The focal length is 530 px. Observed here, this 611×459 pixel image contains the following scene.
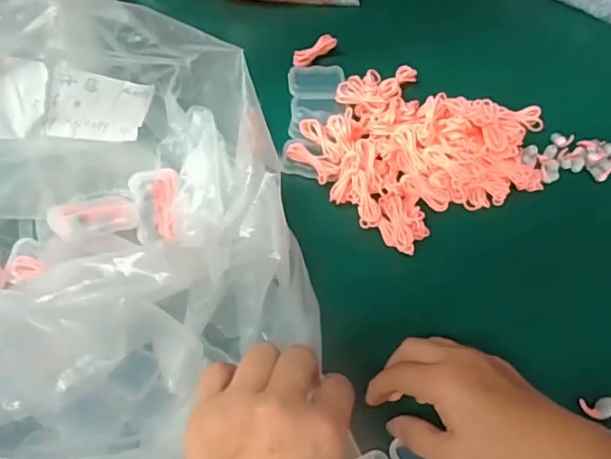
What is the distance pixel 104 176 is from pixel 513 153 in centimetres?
34.6

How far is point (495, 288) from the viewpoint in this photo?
1.600 ft

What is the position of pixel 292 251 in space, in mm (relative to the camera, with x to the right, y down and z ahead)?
(-9, 17, 399)

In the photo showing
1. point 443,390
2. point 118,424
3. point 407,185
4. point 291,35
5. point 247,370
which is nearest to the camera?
point 247,370

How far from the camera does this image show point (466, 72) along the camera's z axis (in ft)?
2.184

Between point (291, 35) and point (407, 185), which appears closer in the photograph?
point (407, 185)

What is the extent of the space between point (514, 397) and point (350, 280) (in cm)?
20.4

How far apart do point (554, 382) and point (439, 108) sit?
25.9 cm

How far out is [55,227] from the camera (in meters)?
0.355

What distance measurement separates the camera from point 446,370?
1.077 feet

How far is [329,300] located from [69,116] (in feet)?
0.873

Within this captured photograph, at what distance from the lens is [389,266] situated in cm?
49.5

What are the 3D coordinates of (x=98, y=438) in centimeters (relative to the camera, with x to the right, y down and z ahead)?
(-13.6, 13.7, 35.0)

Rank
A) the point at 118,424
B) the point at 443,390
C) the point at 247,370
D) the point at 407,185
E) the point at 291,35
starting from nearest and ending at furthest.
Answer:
the point at 247,370 → the point at 443,390 → the point at 118,424 → the point at 407,185 → the point at 291,35

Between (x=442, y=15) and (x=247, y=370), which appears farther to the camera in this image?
(x=442, y=15)

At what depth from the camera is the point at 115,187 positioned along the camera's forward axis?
0.408 m

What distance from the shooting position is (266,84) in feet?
2.021

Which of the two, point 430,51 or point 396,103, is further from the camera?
point 430,51

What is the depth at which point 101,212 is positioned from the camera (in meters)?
0.360

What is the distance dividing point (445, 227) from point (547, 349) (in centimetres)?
13.8

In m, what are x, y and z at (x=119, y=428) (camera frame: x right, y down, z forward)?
(-0.124, 0.133, 0.356)

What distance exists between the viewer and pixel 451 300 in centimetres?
49.2

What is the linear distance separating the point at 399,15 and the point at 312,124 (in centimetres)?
26.1
